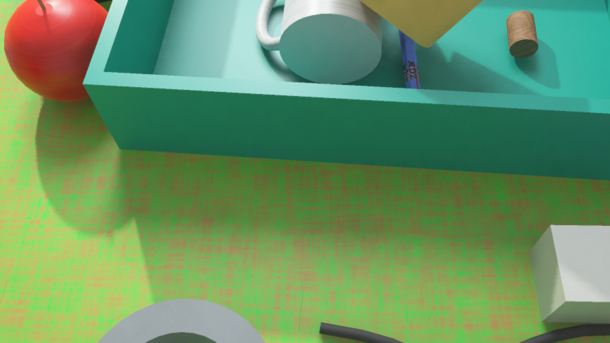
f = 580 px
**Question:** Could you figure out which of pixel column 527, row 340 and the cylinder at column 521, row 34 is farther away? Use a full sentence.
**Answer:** Of pixel column 527, row 340 and the cylinder at column 521, row 34, the more distant from the viewpoint is the cylinder at column 521, row 34.

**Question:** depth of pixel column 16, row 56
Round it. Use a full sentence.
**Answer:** Pixel column 16, row 56 is at a depth of 39 cm.

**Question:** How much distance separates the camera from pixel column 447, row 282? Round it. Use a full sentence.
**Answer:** The distance between the lens and pixel column 447, row 282 is 36 cm.

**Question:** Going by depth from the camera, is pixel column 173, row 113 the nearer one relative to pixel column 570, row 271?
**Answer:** no

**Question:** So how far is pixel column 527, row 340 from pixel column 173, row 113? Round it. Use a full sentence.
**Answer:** The Euclidean distance from pixel column 527, row 340 to pixel column 173, row 113 measures 26 cm.

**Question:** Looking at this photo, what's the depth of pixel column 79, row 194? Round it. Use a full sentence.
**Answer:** Relative to the camera, pixel column 79, row 194 sits at a depth of 40 cm.

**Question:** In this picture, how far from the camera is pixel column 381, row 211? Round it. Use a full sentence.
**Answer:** From the viewpoint of this photo, pixel column 381, row 211 is 39 cm away.

